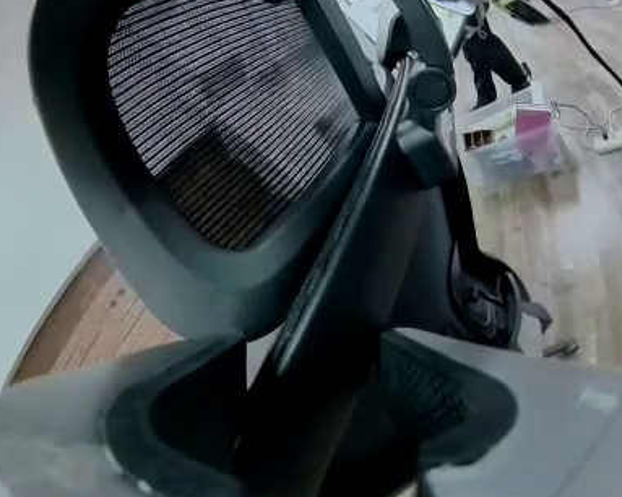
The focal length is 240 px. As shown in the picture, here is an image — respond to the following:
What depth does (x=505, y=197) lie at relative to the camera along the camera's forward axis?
3.604ft

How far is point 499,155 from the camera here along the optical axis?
1025 millimetres

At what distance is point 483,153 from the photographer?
107.9 centimetres

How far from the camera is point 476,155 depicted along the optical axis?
111.0cm

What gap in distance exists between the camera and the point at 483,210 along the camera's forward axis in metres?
1.184

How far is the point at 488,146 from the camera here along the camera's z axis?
1029 millimetres

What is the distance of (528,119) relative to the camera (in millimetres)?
790

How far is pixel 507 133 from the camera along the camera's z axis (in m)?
0.966
